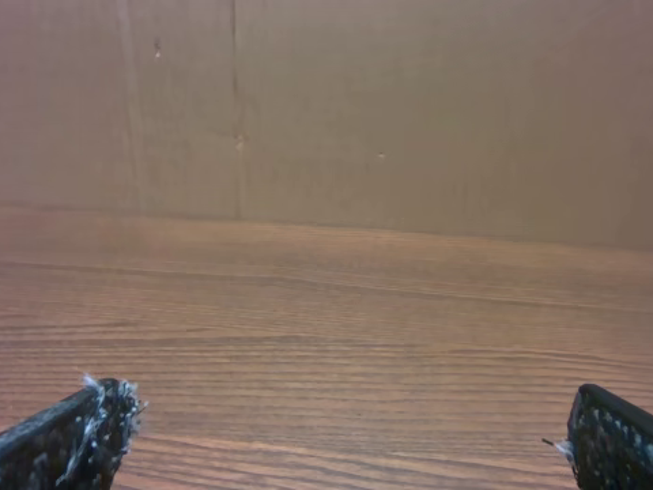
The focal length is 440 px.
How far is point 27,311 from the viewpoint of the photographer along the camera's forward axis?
1.449 feet

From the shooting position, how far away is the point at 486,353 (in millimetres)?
399

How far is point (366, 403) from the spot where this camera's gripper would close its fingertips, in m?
0.264

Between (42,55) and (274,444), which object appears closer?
(274,444)

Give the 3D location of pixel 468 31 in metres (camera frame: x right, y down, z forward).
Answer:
(0.175, -0.262, 0.529)

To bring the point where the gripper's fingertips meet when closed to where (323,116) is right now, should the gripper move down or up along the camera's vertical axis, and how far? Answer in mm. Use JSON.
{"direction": "up", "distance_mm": 206}

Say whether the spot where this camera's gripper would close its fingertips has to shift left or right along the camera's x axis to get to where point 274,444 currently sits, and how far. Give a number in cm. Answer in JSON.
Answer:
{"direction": "left", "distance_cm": 4.2}

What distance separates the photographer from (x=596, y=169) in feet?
1.924

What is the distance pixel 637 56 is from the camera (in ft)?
1.710

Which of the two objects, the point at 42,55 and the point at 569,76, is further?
the point at 42,55

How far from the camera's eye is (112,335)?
1.351 ft

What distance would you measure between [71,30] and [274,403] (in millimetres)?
534

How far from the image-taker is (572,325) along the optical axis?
44.0cm

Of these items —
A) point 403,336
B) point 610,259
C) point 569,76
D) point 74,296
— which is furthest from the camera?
point 610,259

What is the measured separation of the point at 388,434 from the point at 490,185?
41.3cm

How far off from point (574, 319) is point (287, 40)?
469 millimetres

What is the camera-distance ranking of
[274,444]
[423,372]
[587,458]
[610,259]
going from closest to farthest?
[587,458] < [274,444] < [423,372] < [610,259]

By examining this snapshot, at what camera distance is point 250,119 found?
1.972ft

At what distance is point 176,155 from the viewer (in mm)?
633

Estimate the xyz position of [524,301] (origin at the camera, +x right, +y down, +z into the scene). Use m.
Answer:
(0.223, 0.064, 0.482)

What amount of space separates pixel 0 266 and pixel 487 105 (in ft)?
2.020

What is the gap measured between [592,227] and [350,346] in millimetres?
446

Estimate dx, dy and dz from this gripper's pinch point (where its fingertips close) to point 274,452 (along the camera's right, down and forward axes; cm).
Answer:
(-4.1, 10.6, 20.6)

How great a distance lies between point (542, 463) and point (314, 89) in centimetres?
48.2

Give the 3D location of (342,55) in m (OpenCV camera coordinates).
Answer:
(0.020, -0.240, 0.555)

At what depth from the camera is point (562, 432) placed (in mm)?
317

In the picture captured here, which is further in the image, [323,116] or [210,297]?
[323,116]
